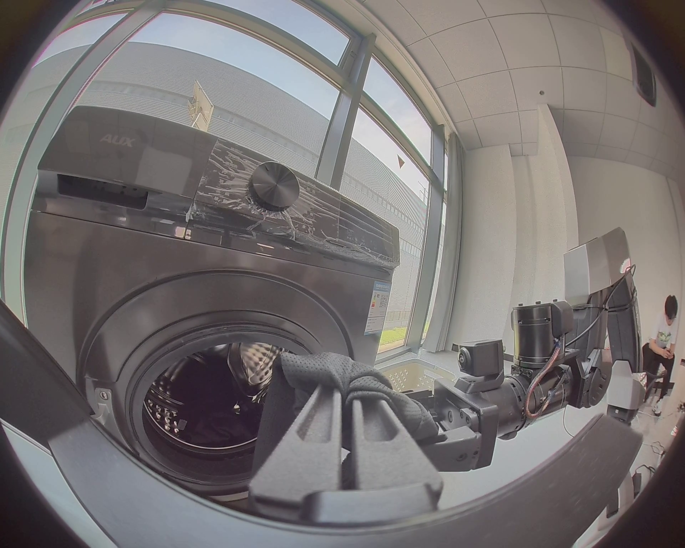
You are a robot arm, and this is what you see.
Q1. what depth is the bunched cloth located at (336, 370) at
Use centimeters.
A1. Around 6.6 cm.

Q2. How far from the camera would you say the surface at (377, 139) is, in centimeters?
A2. Around 127.0 cm.

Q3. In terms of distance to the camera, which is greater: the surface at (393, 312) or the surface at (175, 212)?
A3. The surface at (393, 312).

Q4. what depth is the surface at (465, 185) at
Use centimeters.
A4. Around 205.5 cm.

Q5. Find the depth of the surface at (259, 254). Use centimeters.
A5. Around 20.1 cm.

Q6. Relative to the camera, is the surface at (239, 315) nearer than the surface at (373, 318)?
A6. Yes.

